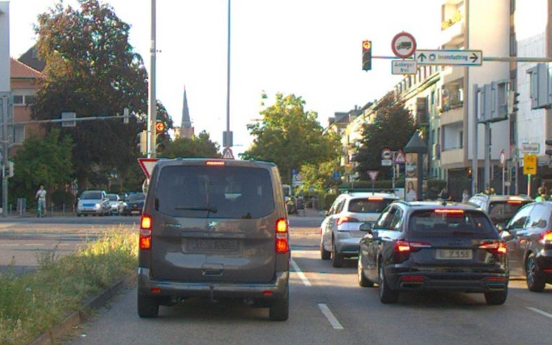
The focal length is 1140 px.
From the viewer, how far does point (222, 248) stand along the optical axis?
13.3 meters

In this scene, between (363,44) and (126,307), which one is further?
(363,44)

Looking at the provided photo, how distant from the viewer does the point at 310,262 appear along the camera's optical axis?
84.3 feet

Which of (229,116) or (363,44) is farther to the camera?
(229,116)

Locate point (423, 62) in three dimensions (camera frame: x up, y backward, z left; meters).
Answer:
(3.02, -33.10, -4.24)

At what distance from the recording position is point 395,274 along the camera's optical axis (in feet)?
51.9

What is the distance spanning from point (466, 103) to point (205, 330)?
220 ft

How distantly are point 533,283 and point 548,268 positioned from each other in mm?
586

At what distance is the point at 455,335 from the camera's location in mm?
12707

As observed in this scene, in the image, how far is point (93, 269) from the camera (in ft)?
63.2

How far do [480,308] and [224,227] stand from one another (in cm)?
449

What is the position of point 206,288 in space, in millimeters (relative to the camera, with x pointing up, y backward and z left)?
(-1290, -13173, 811)

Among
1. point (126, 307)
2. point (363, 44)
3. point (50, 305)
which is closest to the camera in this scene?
point (50, 305)

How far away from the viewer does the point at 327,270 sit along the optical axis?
23.1 meters

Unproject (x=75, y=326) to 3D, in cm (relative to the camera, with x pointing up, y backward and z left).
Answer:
(-163, -1259, 223)

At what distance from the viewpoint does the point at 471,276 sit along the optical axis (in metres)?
15.6

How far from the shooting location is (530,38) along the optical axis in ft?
241

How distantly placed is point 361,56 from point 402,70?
4.07ft

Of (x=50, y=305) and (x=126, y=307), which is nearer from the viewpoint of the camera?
(x=50, y=305)

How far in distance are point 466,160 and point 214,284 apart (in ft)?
217

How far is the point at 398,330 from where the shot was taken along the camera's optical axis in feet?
43.7

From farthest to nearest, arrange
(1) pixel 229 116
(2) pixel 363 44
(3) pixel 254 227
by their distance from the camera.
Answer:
1. (1) pixel 229 116
2. (2) pixel 363 44
3. (3) pixel 254 227

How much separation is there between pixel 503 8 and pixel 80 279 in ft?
215
